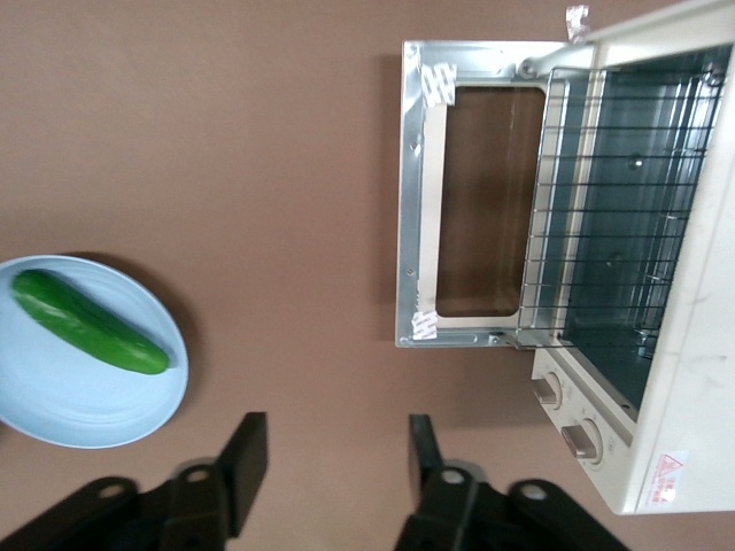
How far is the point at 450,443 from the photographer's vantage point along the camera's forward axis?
0.561 metres

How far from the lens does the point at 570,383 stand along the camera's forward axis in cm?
41.5

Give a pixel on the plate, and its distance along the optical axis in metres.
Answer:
(69, 392), 0.487 metres

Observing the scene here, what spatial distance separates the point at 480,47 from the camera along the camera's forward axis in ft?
1.238

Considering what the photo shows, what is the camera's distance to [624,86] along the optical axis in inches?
15.18

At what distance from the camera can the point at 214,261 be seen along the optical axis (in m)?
0.455

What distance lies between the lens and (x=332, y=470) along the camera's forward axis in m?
0.561

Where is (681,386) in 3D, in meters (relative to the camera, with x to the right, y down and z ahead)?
(0.209, 0.075, 0.297)

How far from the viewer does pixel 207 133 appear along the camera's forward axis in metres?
0.413

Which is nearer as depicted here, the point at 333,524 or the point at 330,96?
the point at 330,96

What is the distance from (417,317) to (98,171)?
341mm

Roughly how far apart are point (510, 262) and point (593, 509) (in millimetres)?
405

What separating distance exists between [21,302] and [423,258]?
38.7cm

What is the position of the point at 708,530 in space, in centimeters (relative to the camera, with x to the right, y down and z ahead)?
(50.0, 38.0, 65.5)

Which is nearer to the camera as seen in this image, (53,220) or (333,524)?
(53,220)

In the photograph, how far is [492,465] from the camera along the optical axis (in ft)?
1.896

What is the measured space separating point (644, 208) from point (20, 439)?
2.384 ft

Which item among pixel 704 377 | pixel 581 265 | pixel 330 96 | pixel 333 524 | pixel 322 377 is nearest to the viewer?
pixel 704 377
